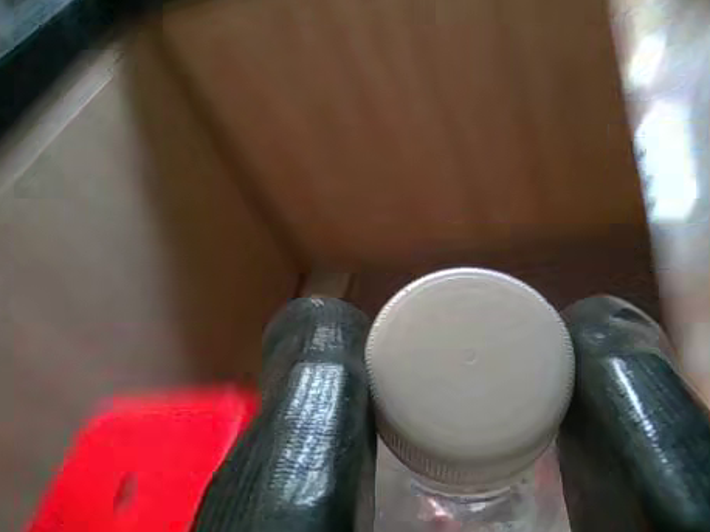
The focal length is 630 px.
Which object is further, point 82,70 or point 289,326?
point 82,70

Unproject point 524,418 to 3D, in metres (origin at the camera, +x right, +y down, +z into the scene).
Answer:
(0.021, 0.019, 0.076)

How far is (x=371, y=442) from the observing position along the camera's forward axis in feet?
0.242

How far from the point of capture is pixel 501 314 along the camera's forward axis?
0.084m

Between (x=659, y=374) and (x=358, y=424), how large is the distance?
35mm

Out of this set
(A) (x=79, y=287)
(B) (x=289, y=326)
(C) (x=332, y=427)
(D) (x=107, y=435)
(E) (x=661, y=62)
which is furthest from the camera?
(A) (x=79, y=287)

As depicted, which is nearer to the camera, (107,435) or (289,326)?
(289,326)

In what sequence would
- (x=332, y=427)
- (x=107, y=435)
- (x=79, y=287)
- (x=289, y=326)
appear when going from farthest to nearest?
(x=79, y=287), (x=107, y=435), (x=289, y=326), (x=332, y=427)

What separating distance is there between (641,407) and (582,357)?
1.3 centimetres

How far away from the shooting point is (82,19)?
1080mm

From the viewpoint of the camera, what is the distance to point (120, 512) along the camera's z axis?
2.541 feet

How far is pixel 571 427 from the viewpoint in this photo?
81 mm

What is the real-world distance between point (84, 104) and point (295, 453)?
1.117 m

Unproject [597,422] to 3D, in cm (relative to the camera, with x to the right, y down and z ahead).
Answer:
(2.8, 1.8, 7.0)

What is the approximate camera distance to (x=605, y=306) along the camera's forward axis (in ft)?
0.286

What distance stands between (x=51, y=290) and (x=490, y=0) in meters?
0.812

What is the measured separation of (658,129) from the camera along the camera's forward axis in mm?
404

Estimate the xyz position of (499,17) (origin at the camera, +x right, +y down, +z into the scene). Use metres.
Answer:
(0.241, -0.410, 1.045)

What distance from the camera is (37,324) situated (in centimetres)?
94.0

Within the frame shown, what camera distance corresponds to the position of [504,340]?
0.268ft

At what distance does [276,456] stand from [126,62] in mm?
1215

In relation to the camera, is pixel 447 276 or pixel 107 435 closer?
pixel 447 276

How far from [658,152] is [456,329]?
1.185 feet
